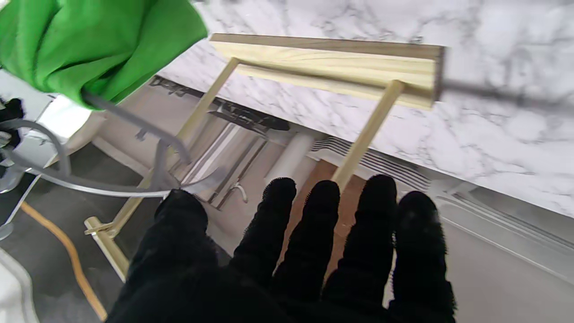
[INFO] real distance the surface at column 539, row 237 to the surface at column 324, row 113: 39.8 centimeters
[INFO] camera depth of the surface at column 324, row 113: 46.1 centimeters
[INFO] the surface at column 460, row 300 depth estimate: 38.5 centimeters
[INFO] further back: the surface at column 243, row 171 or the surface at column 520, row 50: The surface at column 243, row 171
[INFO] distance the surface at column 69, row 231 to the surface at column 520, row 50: 110.6 centimeters
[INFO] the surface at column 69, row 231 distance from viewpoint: 79.5 centimeters
